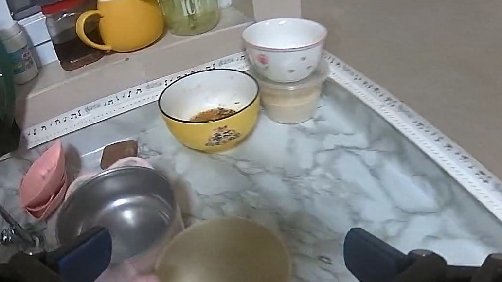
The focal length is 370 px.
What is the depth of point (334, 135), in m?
0.478
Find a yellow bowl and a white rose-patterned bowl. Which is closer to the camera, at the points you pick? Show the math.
Yellow bowl: at (200, 92), depth ≈ 51.7 cm
White rose-patterned bowl: at (283, 50), depth ≈ 41.9 cm
Depths: 41.9 < 51.7
Answer: white rose-patterned bowl
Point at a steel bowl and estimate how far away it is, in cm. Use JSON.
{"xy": [132, 202], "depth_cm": 37.8}
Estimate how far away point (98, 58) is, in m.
0.489
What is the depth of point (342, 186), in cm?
40.6
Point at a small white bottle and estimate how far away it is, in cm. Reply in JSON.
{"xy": [13, 37], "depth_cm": 43.8}
